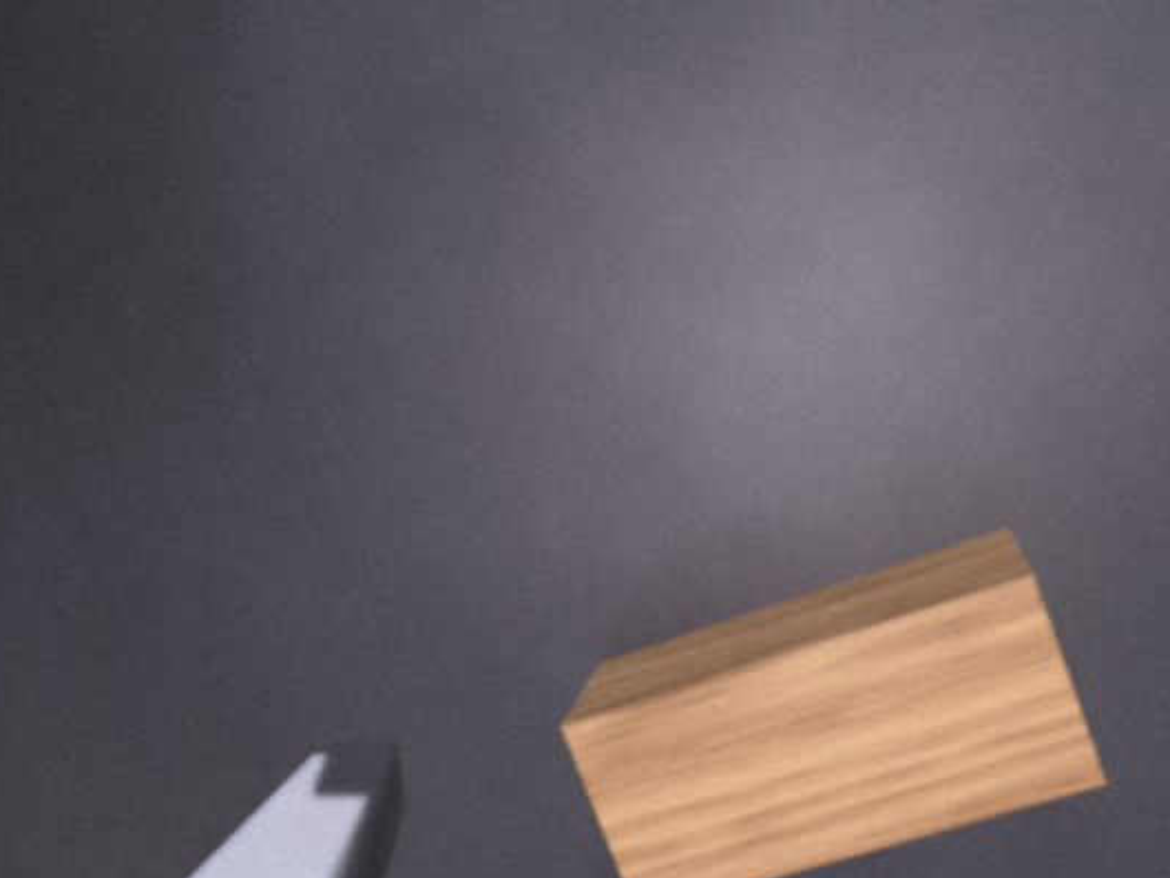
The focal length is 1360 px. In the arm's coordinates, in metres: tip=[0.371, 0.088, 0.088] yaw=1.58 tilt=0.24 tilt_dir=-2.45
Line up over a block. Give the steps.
Block: pixel (830, 726)
Going straight down, the gripper lands at: (908, 557)
Error right in the image ≈ -0.011 m
Error up in the image ≈ -0.017 m
Image right, in the arm's axes = (cos(yaw), sin(yaw)) = (cos(1.58), sin(1.58)) = (-0.009, 1.000)
Image up, in the arm's axes = (-sin(yaw), cos(yaw)) = (-1.000, -0.009)
Move = error right × image right + error up × image up = -0.011 × (-0.009, 1.000) + (-0.017) × (-1.000, -0.009) = (0.017, -0.011) m
New position = tip + move = (0.371, 0.088) + (0.017, -0.011) = (0.388, 0.077) m
Distance to move = √(0.017² + (-0.011)²) = 0.02025 m
Lined up before moving (within 0.02 m)? 0.02025 ≥ 0.02, so no
